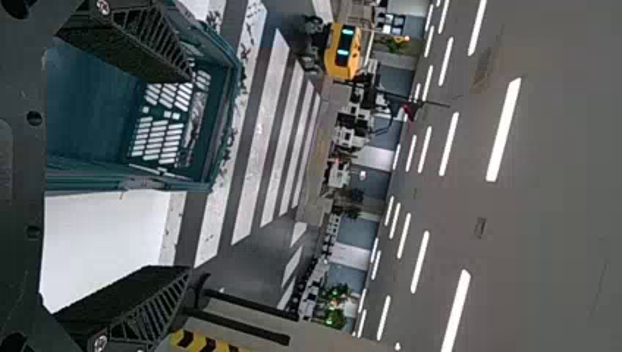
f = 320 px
Say whether the spot at column 129, row 138 is located less than 32 cm from the camera that shot this.
Answer:
no
Estimate how far from the lens the spot at column 445, row 28 is. Give it in centimeters. Round it.
Answer:
984 cm
ok so the spot at column 338, row 66 and the spot at column 484, row 301, which one is further away from the camera in this shot
Answer:
the spot at column 338, row 66
